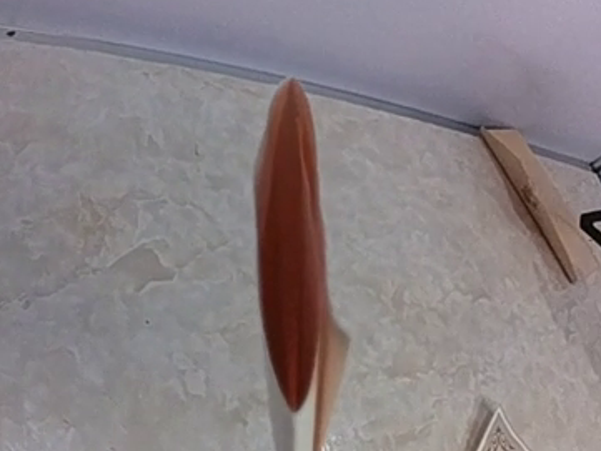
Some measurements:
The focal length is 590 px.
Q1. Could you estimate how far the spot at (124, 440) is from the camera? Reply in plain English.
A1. Measured from the camera, the spot at (124, 440) is 295 millimeters away.

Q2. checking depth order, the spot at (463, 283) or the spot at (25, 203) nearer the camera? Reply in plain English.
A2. In the depth comparison of the spot at (463, 283) and the spot at (25, 203), the closer one is the spot at (25, 203).

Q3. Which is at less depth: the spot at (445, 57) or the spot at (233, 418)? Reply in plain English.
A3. In this photo, of the spot at (445, 57) and the spot at (233, 418), the one closer to the camera is the spot at (233, 418).

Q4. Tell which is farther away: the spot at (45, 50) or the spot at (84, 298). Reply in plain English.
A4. Looking at the spot at (45, 50) and the spot at (84, 298), the one further back is the spot at (45, 50).

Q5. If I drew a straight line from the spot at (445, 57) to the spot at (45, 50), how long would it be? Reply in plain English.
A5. Taking depth into account, the spot at (445, 57) and the spot at (45, 50) are 403 millimeters apart.

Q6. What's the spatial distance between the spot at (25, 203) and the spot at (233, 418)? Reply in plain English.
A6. From the spot at (25, 203) to the spot at (233, 418) it is 184 millimeters.

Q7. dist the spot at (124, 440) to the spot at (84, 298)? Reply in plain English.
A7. The Euclidean distance from the spot at (124, 440) to the spot at (84, 298) measures 87 millimeters.

